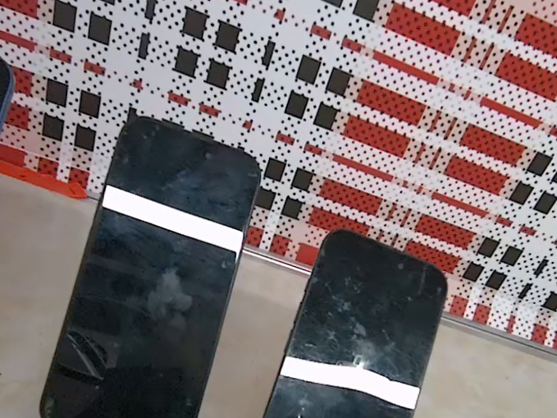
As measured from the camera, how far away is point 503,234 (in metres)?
0.612

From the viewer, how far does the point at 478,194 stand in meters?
0.594

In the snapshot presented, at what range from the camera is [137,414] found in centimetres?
25.9

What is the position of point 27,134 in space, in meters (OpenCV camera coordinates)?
(-0.249, -0.066, 0.587)

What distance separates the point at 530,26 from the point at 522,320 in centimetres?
31.9

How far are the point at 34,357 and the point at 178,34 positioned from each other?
306 millimetres

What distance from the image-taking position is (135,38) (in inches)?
21.46

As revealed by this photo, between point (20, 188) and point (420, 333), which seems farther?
point (20, 188)

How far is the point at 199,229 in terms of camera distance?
0.918 feet

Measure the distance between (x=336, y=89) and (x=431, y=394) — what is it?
0.285m

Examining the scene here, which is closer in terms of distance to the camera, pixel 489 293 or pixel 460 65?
pixel 460 65

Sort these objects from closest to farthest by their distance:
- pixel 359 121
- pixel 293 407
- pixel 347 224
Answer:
1. pixel 293 407
2. pixel 359 121
3. pixel 347 224

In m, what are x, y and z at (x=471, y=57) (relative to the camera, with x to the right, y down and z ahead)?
(0.184, -0.130, 0.534)

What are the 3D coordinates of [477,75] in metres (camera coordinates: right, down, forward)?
(0.193, -0.117, 0.540)

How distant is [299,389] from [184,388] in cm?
5.7

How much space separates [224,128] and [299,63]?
9.7 cm

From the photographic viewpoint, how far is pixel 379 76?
549 millimetres

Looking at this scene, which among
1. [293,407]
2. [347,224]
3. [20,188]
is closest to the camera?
[293,407]

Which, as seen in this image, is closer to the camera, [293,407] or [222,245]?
[293,407]

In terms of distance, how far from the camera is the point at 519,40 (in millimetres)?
523

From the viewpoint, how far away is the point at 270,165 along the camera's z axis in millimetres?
595

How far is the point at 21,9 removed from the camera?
0.538 metres

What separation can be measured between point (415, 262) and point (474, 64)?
0.314 meters
